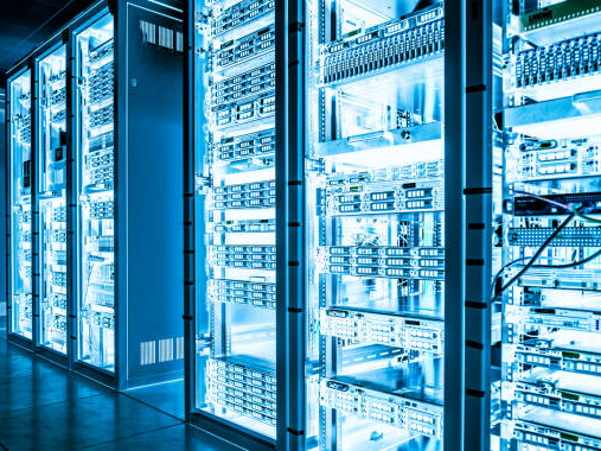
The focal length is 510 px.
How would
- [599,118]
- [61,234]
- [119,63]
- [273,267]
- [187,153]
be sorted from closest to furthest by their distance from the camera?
[599,118] < [273,267] < [187,153] < [119,63] < [61,234]

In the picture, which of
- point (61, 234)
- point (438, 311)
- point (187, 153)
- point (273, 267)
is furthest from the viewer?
point (61, 234)

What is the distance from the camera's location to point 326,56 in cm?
233

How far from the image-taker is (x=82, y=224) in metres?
4.48

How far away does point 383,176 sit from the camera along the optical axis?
2.22 m

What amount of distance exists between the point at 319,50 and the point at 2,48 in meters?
5.70

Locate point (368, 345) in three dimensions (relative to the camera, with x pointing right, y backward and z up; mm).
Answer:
(347, -2608, -617)

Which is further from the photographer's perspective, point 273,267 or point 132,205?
point 132,205

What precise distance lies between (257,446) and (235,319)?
2.59 feet

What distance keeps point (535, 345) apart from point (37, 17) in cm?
581

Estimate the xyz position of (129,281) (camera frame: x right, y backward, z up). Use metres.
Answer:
(-1.29, -3.86, -0.42)

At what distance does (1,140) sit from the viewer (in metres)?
6.80

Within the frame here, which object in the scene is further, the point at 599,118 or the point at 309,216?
the point at 309,216

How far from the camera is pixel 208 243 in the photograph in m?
3.12

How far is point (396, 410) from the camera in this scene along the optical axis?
6.60ft

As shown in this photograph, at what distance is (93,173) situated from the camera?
14.3 ft

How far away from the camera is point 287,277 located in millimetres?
2433

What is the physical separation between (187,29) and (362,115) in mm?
1256

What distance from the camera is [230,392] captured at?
9.50ft

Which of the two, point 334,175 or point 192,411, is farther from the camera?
point 192,411

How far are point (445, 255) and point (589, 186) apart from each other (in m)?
0.54

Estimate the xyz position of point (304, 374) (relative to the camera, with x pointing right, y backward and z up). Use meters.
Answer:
(0.02, -2.40, -0.70)

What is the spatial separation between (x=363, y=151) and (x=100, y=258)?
2892mm
